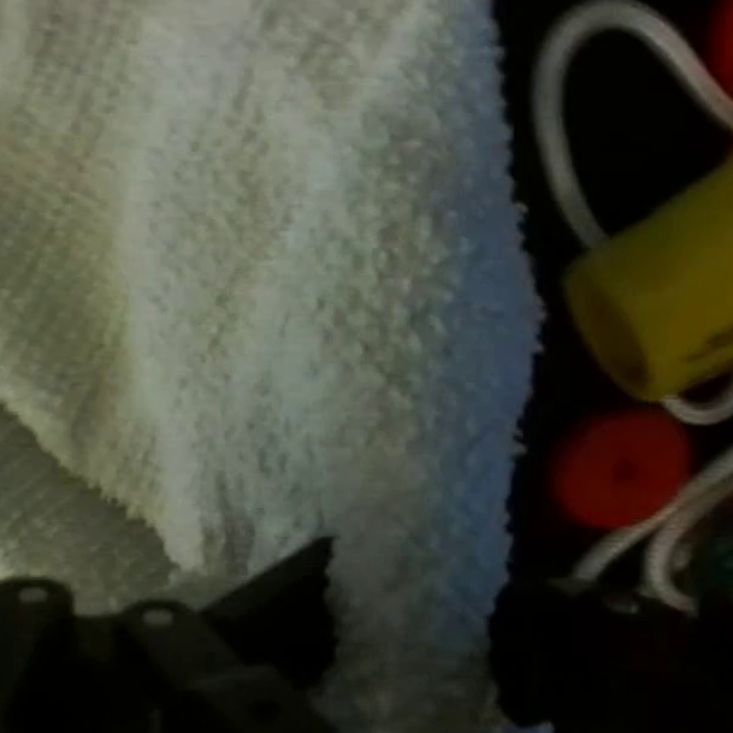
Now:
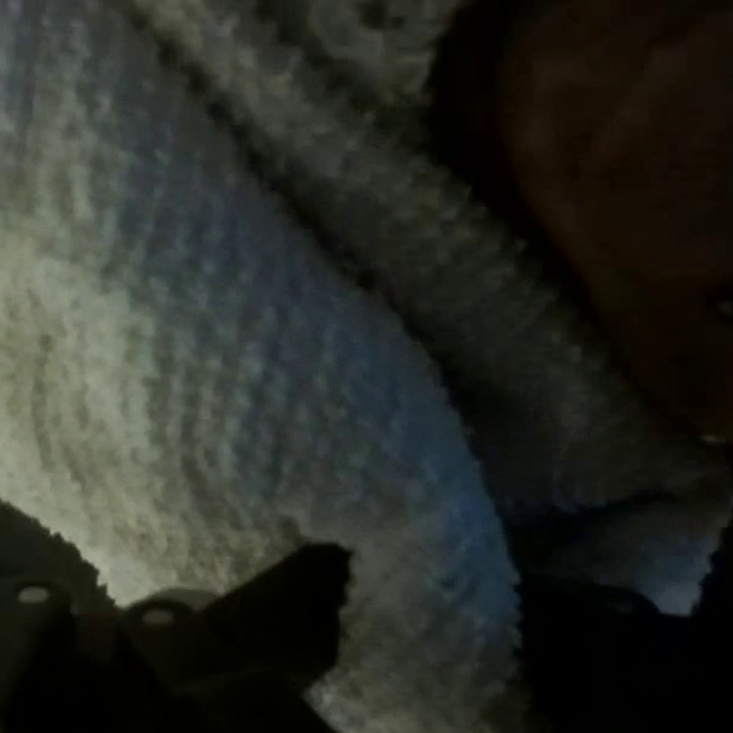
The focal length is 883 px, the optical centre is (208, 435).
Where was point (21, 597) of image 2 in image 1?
on the gripper
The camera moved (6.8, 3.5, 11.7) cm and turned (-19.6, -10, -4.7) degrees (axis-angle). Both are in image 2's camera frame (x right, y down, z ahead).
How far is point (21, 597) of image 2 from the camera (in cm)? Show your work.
In image 1: it moves with the camera, so can't triangulate
Estimated depth ≈ 12.6 cm
